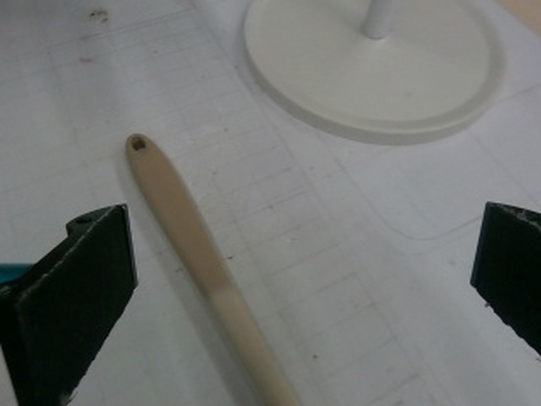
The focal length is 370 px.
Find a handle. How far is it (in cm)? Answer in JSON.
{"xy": [193, 229], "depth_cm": 20.0}
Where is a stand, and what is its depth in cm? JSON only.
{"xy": [374, 58], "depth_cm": 28.0}
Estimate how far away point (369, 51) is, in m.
0.283
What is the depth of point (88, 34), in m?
0.297
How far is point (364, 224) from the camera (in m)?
0.223
